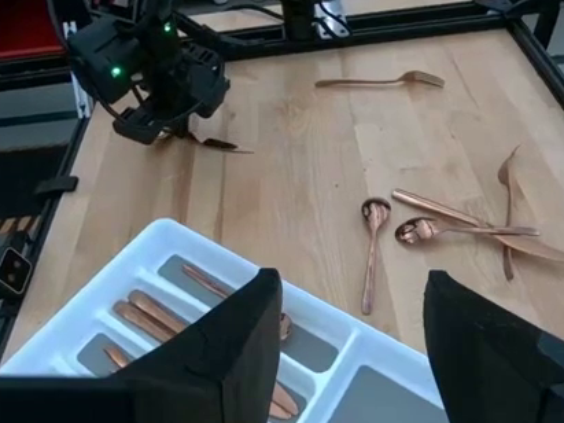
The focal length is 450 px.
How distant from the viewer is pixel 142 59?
1.693ft

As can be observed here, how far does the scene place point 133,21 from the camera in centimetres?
48.7

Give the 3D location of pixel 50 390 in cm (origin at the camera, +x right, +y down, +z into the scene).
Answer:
(-1.8, 1.4, 3.5)

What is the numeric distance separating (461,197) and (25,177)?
75.41 inches

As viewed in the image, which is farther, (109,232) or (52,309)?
(109,232)

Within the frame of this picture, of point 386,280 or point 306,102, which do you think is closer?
point 386,280

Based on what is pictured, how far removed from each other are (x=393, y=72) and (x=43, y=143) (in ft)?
6.082

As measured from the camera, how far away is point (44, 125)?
216.2 centimetres

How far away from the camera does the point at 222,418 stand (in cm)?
5.8

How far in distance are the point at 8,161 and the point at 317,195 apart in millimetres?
1927

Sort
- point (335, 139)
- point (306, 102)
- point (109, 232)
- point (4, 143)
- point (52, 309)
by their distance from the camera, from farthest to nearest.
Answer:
point (4, 143)
point (306, 102)
point (335, 139)
point (109, 232)
point (52, 309)

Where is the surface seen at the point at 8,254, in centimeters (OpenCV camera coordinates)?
(-30.8, 4.9, 51.8)

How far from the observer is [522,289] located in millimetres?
452

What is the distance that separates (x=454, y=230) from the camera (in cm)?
50.8

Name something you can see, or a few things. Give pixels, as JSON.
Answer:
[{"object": "tray", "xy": [210, 300]}]

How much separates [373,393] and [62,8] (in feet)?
2.360

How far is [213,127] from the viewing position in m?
0.683

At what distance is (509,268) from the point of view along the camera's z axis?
0.468m
